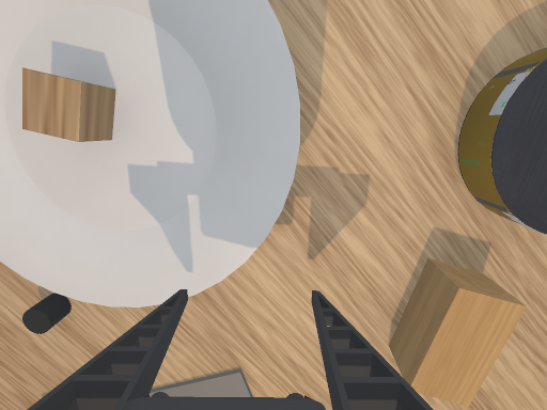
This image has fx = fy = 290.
Taking depth into account, the cap at x=46, y=313 and the spot at x=264, y=142 are 0.166 m apart.
The depth of the block at x=453, y=331 is 0.143 m.
Depth comparison of the cube at x=66, y=107 and the cap at x=46, y=313: the farther is the cap.
In camera coordinates, the spot at x=483, y=230 has a depth of 0.163 m.
Between the spot at x=538, y=387 and the spot at x=91, y=35, the one closer to the camera is the spot at x=91, y=35.
